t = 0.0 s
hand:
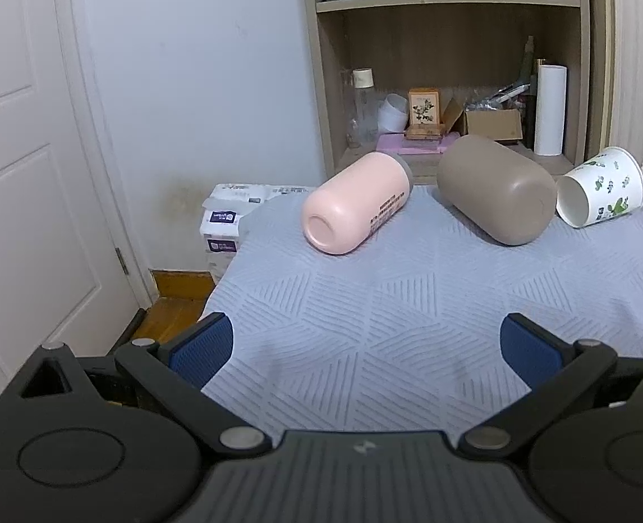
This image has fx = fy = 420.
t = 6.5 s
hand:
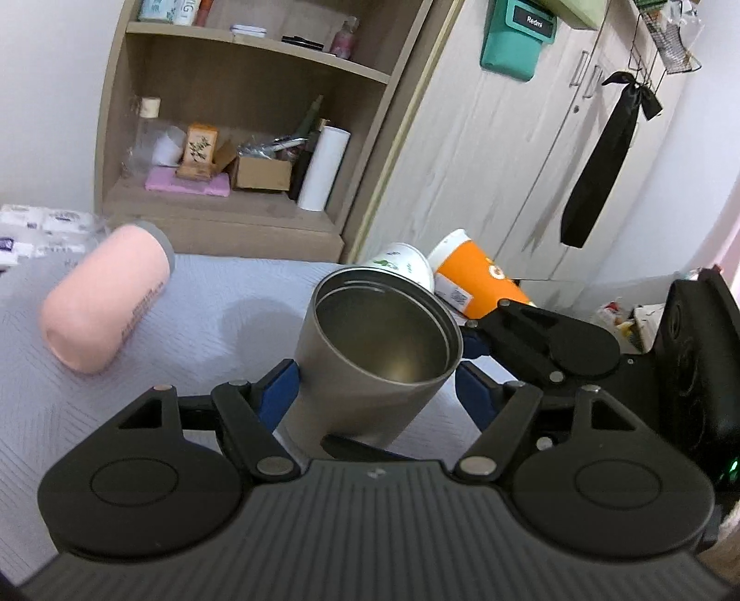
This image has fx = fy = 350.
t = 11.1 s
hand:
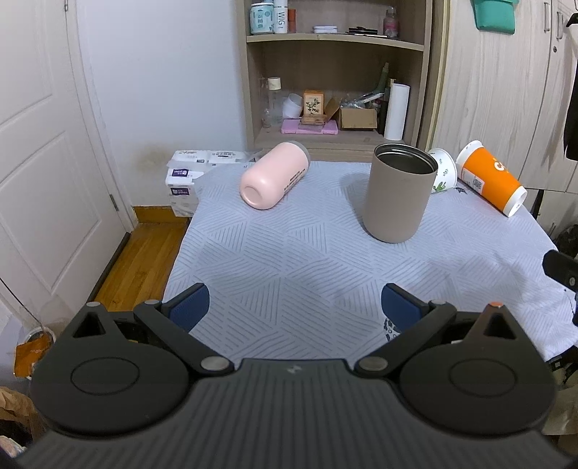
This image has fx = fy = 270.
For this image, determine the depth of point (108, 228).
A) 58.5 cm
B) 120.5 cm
B
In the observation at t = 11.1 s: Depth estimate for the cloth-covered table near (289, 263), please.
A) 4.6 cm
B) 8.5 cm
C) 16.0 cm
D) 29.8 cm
D
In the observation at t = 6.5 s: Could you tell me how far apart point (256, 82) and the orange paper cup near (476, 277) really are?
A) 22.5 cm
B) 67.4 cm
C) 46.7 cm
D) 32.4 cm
B
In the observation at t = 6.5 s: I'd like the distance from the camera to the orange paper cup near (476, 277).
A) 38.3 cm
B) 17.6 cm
A
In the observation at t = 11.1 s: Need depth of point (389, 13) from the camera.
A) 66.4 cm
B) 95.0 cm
A
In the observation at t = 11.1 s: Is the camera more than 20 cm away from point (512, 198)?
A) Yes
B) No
A
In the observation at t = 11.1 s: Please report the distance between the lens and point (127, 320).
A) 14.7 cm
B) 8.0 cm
B
